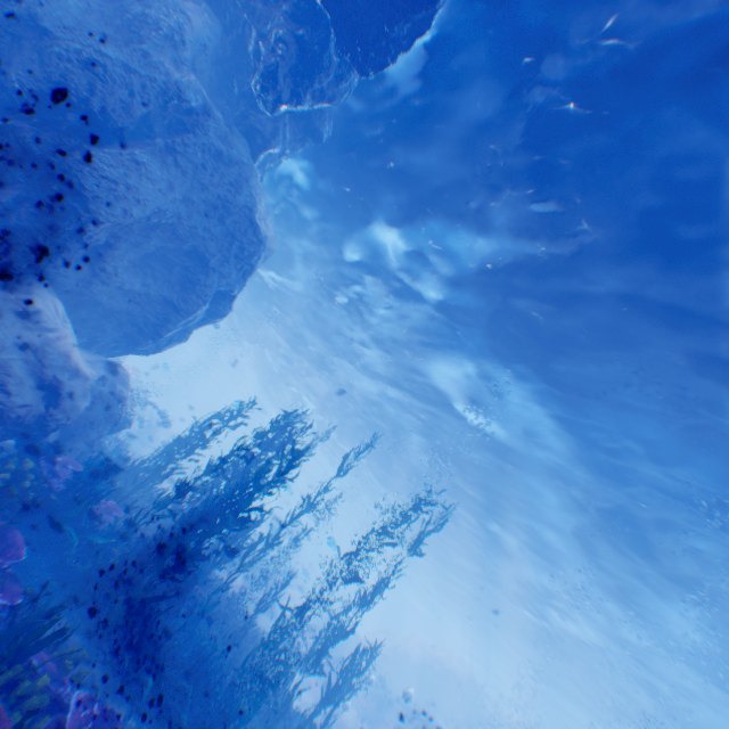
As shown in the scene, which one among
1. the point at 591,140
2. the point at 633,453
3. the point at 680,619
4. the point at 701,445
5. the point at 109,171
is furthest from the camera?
the point at 680,619

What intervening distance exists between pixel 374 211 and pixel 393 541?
10781 mm

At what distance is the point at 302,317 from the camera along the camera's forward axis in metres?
22.9

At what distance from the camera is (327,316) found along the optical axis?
20344 mm

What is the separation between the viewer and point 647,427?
1016 centimetres

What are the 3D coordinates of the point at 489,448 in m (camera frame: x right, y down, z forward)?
(5.60, 3.76, 16.38)

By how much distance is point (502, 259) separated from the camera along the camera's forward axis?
34.1 ft

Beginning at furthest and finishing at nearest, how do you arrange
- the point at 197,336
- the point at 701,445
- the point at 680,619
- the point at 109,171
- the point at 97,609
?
the point at 197,336 > the point at 680,619 > the point at 701,445 > the point at 109,171 > the point at 97,609

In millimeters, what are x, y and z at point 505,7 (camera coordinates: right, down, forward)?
(2763, -7015, 7160)

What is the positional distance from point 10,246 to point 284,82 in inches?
293

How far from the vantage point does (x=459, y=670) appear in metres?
29.1

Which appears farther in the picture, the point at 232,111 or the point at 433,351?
the point at 433,351

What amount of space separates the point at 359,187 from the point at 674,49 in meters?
8.73

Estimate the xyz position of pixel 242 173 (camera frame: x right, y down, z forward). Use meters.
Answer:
(-3.69, -5.75, 10.98)

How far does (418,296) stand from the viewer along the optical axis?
13.9 metres

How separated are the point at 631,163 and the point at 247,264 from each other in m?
10.8

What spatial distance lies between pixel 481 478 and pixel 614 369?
1032cm

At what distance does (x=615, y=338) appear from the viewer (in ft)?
30.7

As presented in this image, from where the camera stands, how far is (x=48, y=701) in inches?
199

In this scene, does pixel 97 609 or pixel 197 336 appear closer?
pixel 97 609

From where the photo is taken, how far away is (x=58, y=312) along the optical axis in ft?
29.7

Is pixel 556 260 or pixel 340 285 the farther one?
pixel 340 285

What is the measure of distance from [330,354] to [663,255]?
1770 cm
